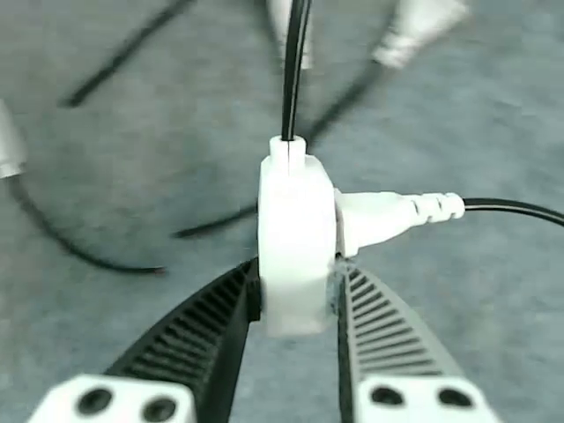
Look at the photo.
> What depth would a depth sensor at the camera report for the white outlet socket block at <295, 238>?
11.6cm
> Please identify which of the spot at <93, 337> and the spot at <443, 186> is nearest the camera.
The spot at <443, 186>
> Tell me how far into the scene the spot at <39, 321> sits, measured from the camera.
25.9cm
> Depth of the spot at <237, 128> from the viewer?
21.4cm
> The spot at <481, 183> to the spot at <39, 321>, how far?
27.4cm
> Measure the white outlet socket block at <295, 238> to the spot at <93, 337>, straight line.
19.3cm
